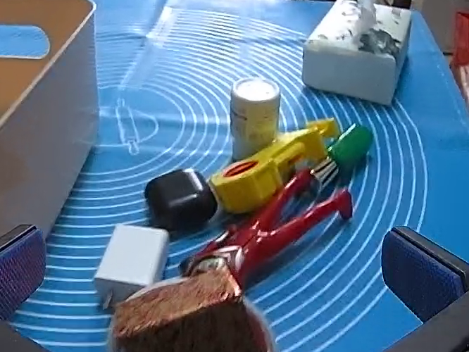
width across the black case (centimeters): 4.5
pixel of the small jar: [253, 113]
